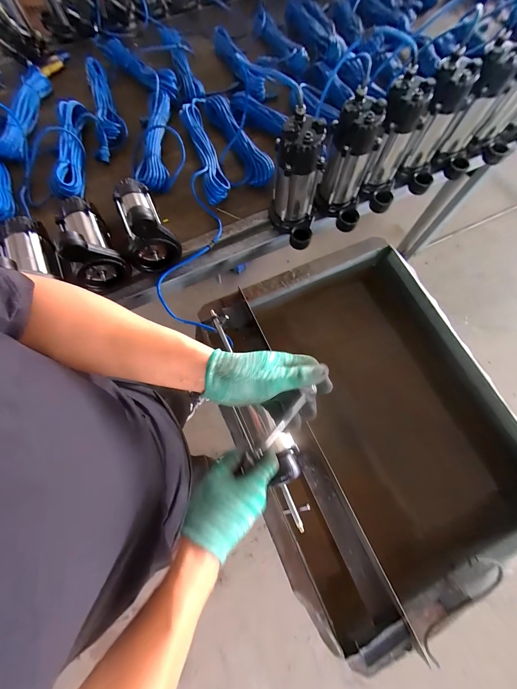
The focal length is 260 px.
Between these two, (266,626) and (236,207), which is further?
(266,626)

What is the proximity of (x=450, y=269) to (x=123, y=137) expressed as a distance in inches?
72.77

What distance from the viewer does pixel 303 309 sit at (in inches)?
32.31

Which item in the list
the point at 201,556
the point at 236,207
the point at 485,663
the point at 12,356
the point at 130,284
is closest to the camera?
the point at 12,356

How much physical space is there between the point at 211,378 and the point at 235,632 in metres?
1.444

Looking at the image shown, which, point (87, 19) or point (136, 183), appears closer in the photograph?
point (136, 183)

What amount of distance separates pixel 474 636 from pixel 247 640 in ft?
3.250

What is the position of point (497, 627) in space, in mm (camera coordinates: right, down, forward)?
(1042, 1236, 1134)

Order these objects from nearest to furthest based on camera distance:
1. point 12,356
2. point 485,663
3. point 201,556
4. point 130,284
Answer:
point 12,356
point 201,556
point 130,284
point 485,663

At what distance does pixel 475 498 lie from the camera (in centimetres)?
65.8

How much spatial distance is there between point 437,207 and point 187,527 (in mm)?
1483

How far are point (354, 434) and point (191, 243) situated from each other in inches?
29.36

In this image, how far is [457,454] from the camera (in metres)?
0.715

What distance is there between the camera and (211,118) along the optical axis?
870 millimetres

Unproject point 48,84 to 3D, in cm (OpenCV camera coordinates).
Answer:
(-71.8, -89.0, 89.2)

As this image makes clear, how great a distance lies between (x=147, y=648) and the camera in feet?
0.795

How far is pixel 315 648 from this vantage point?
104.8 cm

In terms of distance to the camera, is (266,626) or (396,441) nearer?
(396,441)

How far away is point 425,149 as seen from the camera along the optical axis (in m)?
0.713

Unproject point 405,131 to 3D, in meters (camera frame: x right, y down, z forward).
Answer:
(0.338, -0.491, 0.600)

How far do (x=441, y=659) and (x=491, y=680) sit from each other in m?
0.168

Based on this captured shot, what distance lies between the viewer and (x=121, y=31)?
39.06 inches

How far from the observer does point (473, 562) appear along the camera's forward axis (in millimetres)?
513
